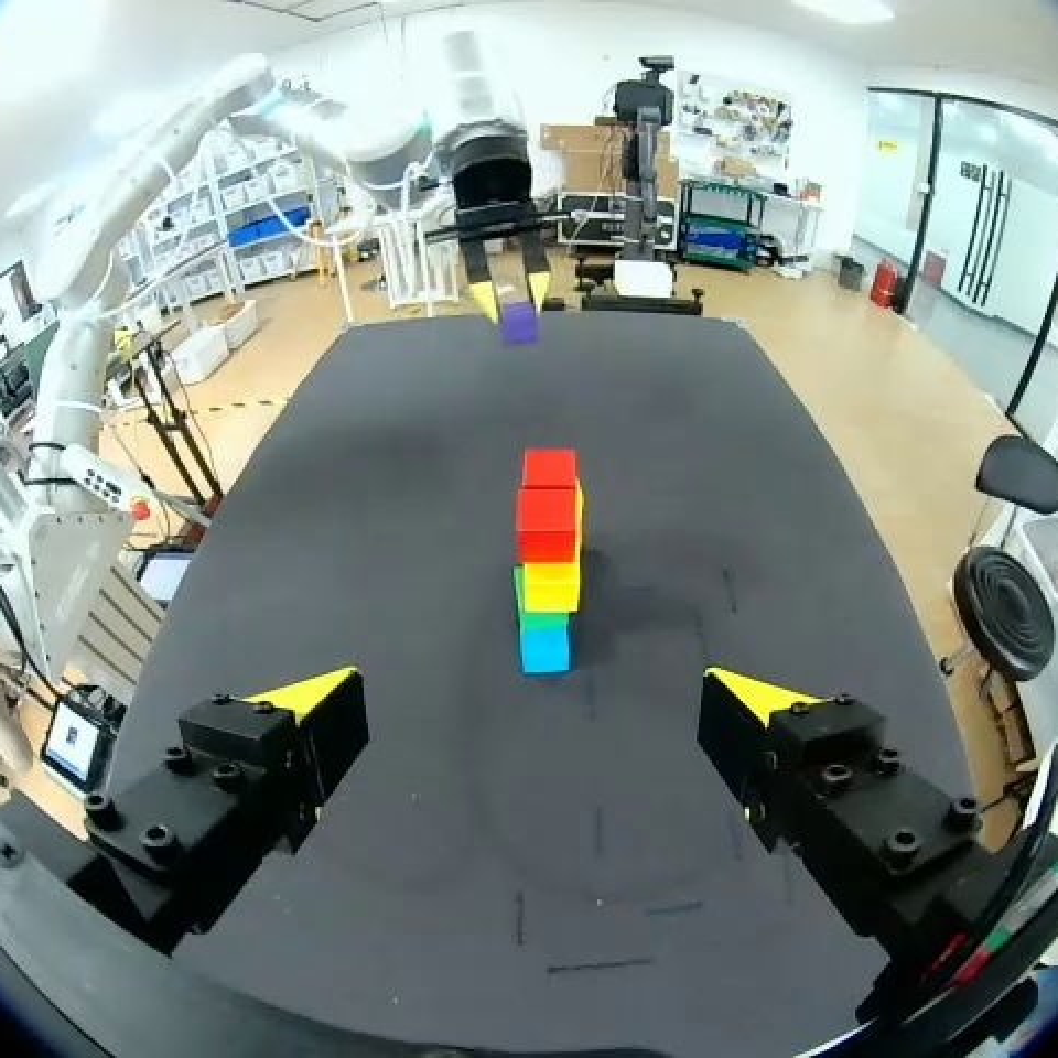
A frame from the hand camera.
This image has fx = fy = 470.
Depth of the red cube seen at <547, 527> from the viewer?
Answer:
Approx. 0.235 meters.
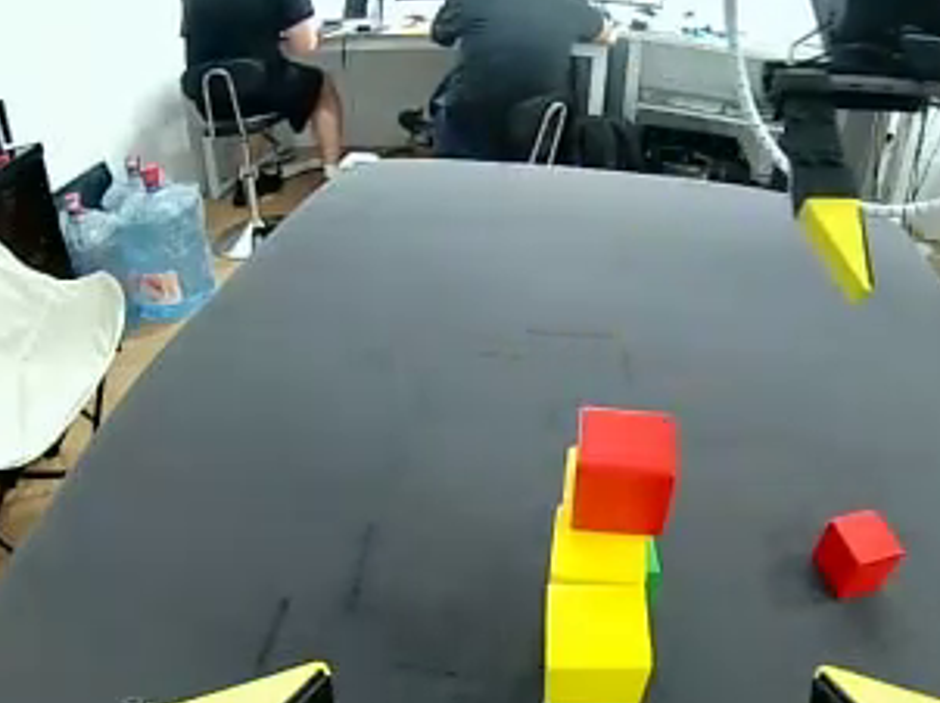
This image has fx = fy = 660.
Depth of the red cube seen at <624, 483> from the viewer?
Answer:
Approx. 0.200 meters.
